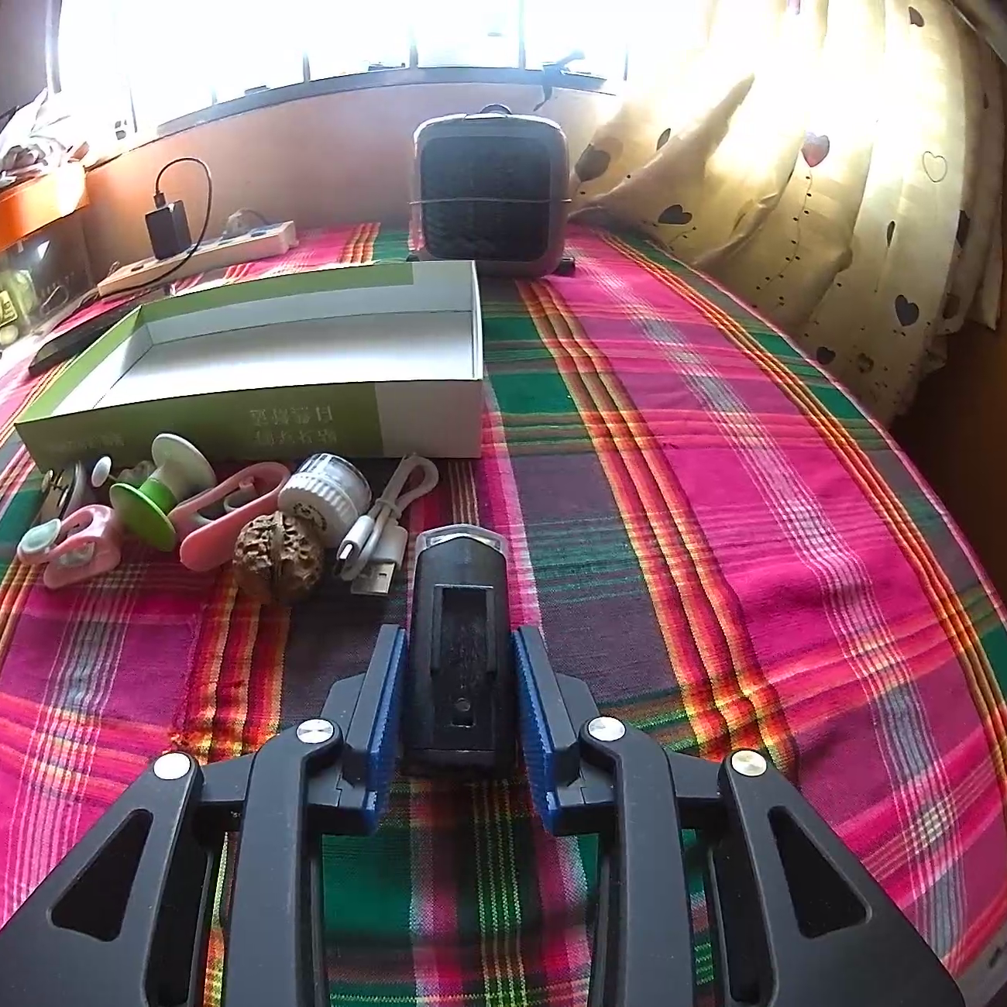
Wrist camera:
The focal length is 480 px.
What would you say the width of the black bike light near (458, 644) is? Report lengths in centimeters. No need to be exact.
2 centimeters wide.
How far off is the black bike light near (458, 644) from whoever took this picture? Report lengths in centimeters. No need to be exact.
About 11 centimeters from the camera.
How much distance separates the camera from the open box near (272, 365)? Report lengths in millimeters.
244 millimeters or so.
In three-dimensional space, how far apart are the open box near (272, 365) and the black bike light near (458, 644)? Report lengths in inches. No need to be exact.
It's about 8 inches.
